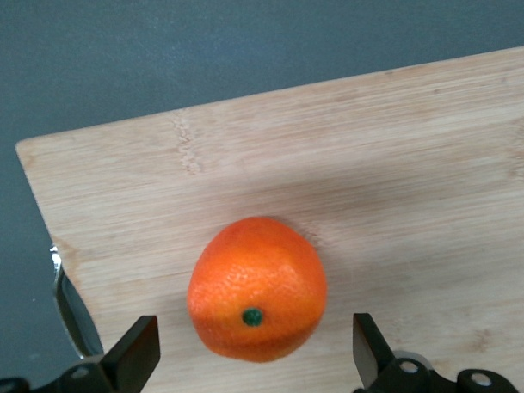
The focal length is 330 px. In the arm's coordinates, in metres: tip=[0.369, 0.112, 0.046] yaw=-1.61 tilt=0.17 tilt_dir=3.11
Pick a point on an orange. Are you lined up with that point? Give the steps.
Orange: pixel (256, 291)
Going straight down, the gripper lands at: (256, 336)
Gap right in the image: about 0.002 m
Gap up in the image: about 0.029 m
Image right, in the arm's axes = (cos(yaw), sin(yaw)) = (cos(-1.61), sin(-1.61)) = (-0.039, -0.999)
Image up, in the arm's axes = (-sin(yaw), cos(yaw)) = (0.999, -0.039)
Move = gap right * image right + gap up * image up = 0.002 * (-0.039, -0.999) + 0.029 * (0.999, -0.039) = (0.029, -0.003) m
Goal = tip + move = (0.369, 0.112) + (0.029, -0.003) = (0.398, 0.109) m
Distance to move = sqrt(0.029^2 + (-0.003)^2) = 0.029 m
Lined up (within 0.02 m)? 0.029 >= 0.02, so no
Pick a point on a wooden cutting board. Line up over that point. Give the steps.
Wooden cutting board: pixel (411, 171)
Going straight down, the gripper lands at: (256, 336)
Gap right in the image: about 0.086 m
Gap up in the image: about 0.074 m
Image right, in the arm's axes = (cos(yaw), sin(yaw)) = (cos(-1.61), sin(-1.61)) = (-0.039, -0.999)
Image up, in the arm's axes = (-sin(yaw), cos(yaw)) = (0.999, -0.039)
Move = gap right * image right + gap up * image up = 0.086 * (-0.039, -0.999) + 0.074 * (0.999, -0.039) = (0.071, -0.089) m
Goal = tip + move = (0.369, 0.112) + (0.071, -0.089) = (0.440, 0.023) m
Distance to move = sqrt(0.071^2 + (-0.089)^2) = 0.114 m
Lined up to begin with (within 0.02 m)? 0.114 >= 0.02, so no
